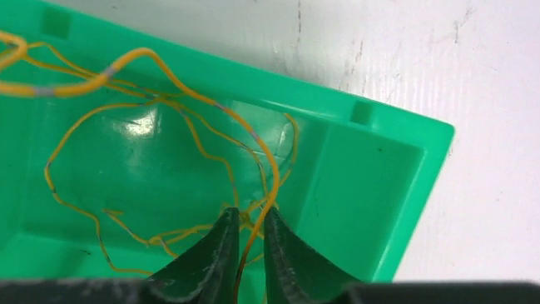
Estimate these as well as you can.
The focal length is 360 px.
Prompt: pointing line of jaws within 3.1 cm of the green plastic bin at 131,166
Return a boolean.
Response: false

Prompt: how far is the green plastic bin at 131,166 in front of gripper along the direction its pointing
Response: The green plastic bin at 131,166: 0.04 m.

